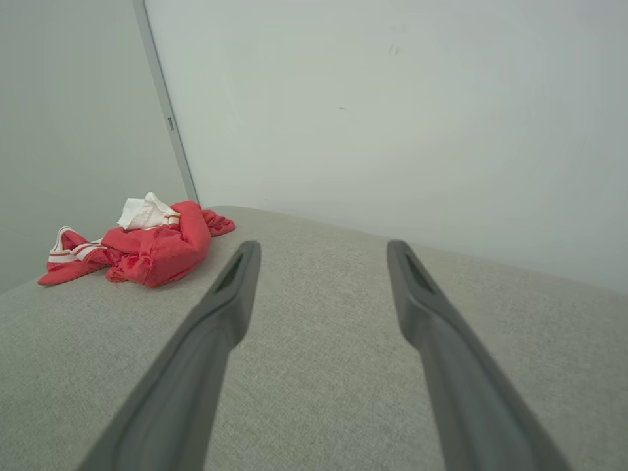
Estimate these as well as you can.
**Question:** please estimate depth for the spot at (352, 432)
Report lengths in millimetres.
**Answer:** 205 millimetres from the camera.

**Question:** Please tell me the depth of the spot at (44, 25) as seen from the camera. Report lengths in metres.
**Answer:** That's 0.693 metres.

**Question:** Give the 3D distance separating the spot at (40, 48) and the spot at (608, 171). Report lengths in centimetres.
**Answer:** roughly 111.1 centimetres

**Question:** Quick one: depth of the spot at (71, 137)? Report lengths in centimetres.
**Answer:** Around 78.9 centimetres.

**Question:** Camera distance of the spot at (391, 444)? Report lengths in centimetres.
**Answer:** That's 19.4 centimetres.

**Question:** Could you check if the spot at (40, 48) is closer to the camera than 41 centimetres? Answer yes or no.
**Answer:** No

